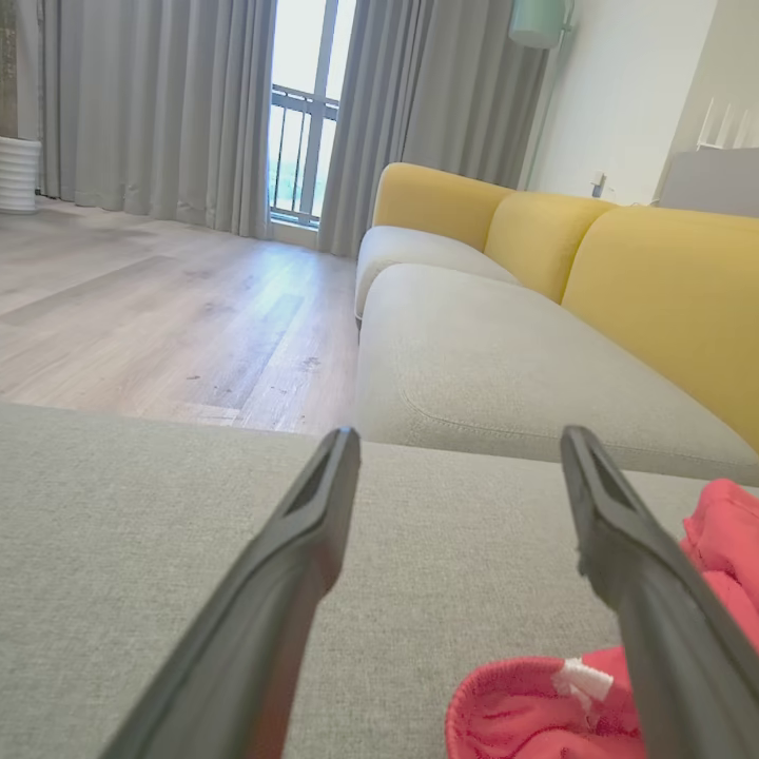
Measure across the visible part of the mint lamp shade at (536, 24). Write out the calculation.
Physical span ≈ 29.1 cm
Opposite edges: (510, 24), (564, 24)
Span in the image = 564 - 510 = 54 px
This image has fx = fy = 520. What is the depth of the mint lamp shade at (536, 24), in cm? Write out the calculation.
Distance = focal length × physical span / span in the image = 520 × 29.1 / 54 = 280.2 cm
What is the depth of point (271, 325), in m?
1.838
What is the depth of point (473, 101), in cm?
330.9
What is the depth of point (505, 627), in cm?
25.7
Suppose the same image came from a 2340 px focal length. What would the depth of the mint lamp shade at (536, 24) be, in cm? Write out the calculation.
Distance = focal length × physical span / span in the image = 2340 × 29.1 / 54 = 1261.0 cm
